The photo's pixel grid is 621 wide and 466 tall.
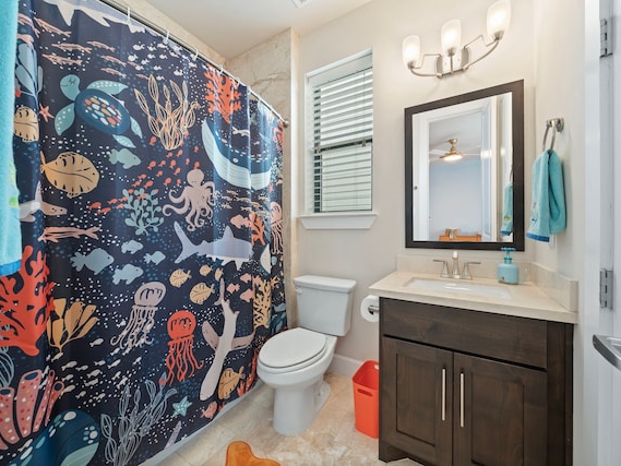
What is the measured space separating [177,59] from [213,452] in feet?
6.28

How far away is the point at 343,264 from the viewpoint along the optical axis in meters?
1.77

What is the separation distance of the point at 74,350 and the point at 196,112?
1120mm

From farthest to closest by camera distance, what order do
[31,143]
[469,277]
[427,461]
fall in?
[469,277] → [427,461] → [31,143]

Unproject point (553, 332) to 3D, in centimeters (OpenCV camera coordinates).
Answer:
(83, 34, 79)

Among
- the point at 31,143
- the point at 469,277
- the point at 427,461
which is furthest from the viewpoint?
the point at 469,277

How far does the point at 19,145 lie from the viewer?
0.78 meters

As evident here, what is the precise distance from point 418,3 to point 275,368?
2290 mm

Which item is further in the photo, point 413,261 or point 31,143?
point 413,261

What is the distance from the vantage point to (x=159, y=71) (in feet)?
3.67

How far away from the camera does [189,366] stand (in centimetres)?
122

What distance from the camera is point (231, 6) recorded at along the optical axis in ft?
5.68

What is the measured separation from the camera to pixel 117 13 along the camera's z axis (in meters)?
0.99

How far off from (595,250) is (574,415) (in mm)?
627

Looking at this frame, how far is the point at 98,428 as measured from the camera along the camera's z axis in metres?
0.96

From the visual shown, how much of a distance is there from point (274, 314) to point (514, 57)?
206cm

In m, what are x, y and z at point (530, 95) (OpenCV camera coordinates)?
(1.13, -0.70, 1.19)

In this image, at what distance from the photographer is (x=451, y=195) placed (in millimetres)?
1383

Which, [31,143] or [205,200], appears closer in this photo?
[31,143]

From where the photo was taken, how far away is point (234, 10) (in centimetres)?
176

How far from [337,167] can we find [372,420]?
1.59 m

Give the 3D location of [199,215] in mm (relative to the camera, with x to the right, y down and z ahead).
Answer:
(-554, -88, 1255)

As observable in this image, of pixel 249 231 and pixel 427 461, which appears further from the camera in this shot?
pixel 249 231
